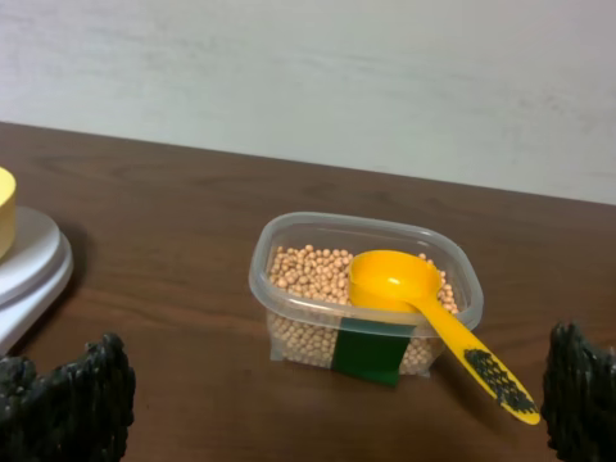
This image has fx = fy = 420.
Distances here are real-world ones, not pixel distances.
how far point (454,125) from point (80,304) That's roughly 50.8 cm.
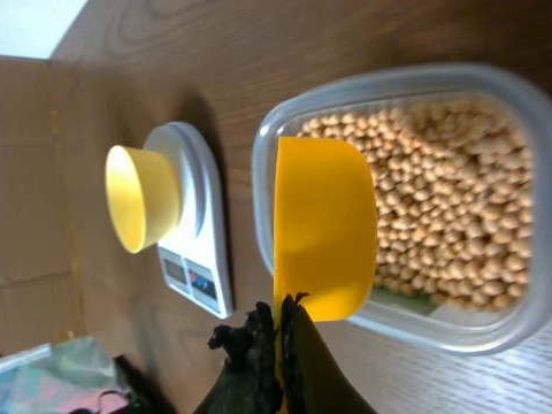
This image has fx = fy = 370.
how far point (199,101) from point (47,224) That's roughly 86.8 cm.
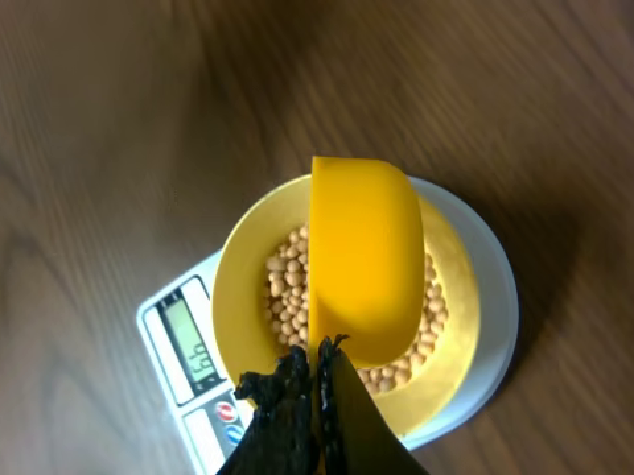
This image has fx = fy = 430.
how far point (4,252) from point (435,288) That's roughly 34.7 cm.
